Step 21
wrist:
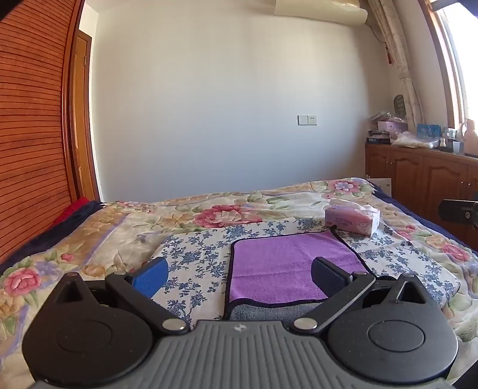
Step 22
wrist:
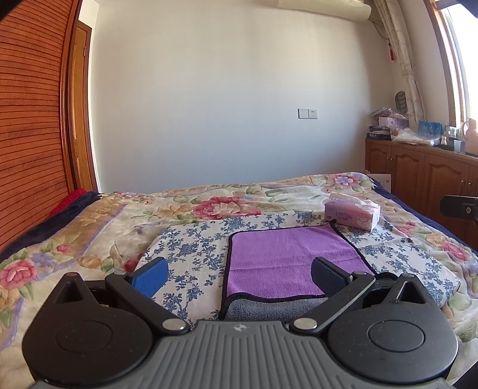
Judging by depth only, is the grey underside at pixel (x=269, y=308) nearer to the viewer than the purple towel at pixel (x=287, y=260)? Yep.
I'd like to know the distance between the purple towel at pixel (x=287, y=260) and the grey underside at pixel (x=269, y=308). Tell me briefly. Around 15.5 centimeters.
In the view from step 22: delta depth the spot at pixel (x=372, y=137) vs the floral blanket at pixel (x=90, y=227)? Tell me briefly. By about 103.5 centimeters.
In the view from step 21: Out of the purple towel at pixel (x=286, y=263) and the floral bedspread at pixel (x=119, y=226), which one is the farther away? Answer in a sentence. The floral bedspread is deeper.
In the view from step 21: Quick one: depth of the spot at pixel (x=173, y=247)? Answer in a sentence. I'd estimate 59.5 centimeters.
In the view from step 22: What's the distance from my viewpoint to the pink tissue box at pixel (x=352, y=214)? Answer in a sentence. I'd estimate 56.0 centimeters.
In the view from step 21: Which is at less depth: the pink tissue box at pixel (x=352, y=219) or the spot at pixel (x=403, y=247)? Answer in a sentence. The spot at pixel (x=403, y=247) is the nearer one.
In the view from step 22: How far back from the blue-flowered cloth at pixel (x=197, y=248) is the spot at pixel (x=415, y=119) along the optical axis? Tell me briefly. 74.7 centimeters farther.
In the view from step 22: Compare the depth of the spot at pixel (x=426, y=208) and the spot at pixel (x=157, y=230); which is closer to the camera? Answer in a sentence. That's the spot at pixel (x=157, y=230).
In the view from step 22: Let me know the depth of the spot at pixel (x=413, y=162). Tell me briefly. 117.1 centimeters or so.
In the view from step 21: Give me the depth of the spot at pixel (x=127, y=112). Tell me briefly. Roughly 161.1 centimeters.
